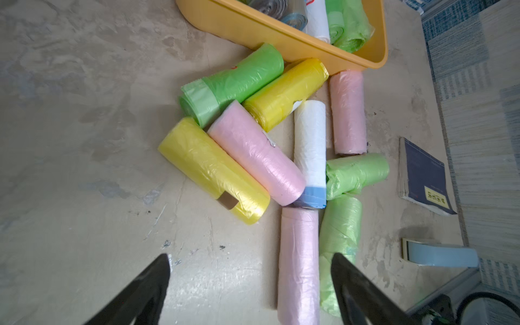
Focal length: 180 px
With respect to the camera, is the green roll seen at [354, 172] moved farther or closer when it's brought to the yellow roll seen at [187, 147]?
closer
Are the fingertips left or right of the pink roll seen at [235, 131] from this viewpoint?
right
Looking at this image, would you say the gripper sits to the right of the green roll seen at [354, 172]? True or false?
False.
